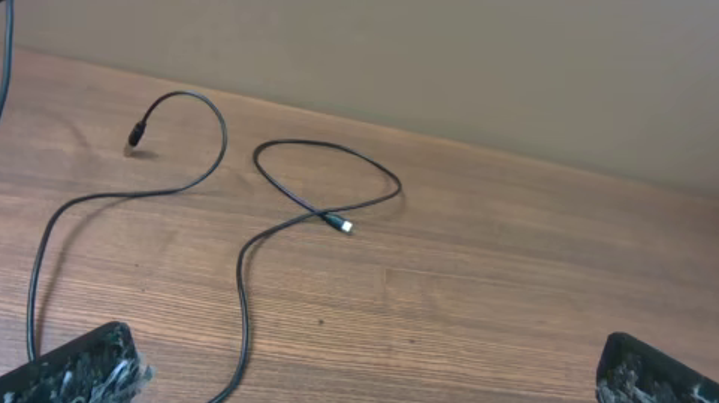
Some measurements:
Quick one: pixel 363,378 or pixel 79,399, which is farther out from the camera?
pixel 363,378
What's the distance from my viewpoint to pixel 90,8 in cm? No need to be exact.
56
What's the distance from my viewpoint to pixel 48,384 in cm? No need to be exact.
7
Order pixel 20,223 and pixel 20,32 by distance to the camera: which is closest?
pixel 20,223
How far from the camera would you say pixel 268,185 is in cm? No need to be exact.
45
